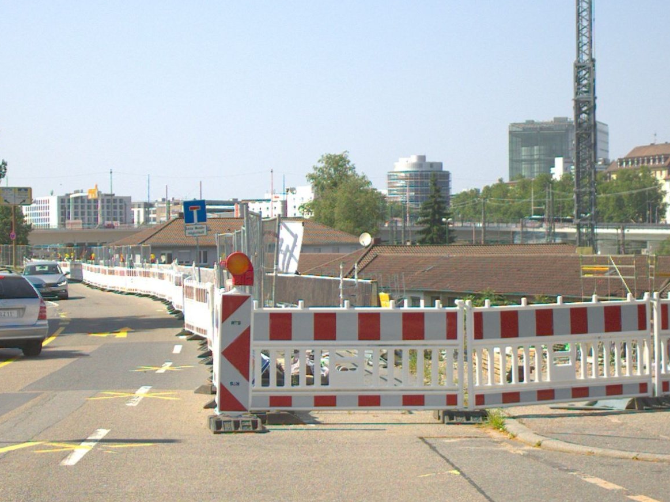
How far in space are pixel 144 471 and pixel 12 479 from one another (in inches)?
39.8

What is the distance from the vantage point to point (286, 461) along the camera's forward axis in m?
14.5

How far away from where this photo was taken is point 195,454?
592 inches

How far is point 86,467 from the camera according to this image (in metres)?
14.1

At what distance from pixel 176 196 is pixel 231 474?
37.8 m

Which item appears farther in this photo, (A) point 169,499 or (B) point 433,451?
(B) point 433,451

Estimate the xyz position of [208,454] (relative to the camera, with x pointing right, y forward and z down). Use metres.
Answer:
(-0.96, 15.03, 1.54)

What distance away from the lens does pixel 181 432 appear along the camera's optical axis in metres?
16.9

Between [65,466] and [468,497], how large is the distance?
128 inches

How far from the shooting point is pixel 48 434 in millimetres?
16834

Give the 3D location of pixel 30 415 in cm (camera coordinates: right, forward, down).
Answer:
(-294, 1901, 158)

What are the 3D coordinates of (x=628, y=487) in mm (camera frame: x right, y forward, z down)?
(1895, 12765, 1516)

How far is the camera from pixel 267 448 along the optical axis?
613 inches

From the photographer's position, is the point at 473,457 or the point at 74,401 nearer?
the point at 473,457

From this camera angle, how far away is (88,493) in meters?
12.4

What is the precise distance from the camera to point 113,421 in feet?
59.5

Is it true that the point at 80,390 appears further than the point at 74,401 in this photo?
Yes

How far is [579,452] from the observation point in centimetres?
1507

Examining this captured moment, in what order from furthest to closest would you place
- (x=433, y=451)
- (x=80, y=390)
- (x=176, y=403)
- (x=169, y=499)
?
(x=80, y=390)
(x=176, y=403)
(x=433, y=451)
(x=169, y=499)

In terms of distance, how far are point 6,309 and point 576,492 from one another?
18.9 m

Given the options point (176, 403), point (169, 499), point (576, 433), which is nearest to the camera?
point (169, 499)

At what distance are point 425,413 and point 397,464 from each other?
445 centimetres

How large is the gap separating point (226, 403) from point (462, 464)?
563cm
